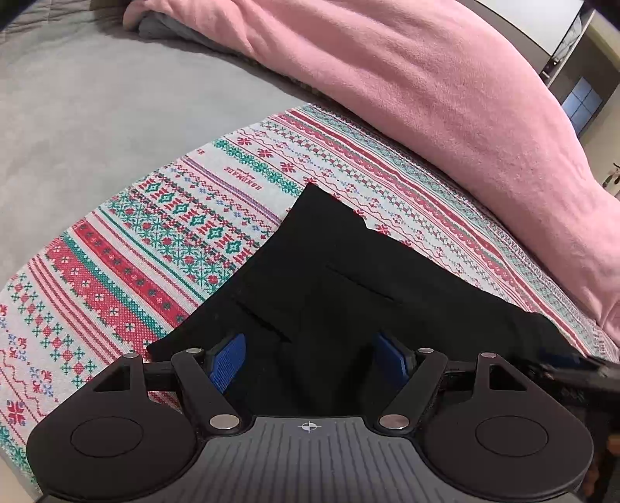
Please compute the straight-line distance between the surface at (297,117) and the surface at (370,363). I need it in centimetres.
Somewhere around 32.9 centimetres.

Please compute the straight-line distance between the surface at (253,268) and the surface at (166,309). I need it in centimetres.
Somewhere around 6.5 centimetres.

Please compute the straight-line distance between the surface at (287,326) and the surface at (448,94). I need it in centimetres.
Somewhere around 40.2 centimetres.

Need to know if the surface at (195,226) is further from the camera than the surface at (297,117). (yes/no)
no

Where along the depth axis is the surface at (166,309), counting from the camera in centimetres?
16.2 centimetres.

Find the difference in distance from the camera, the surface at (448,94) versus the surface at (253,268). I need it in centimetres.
I'd say 14.4 centimetres.

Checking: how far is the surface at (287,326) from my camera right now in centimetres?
It's 17.4 centimetres away.

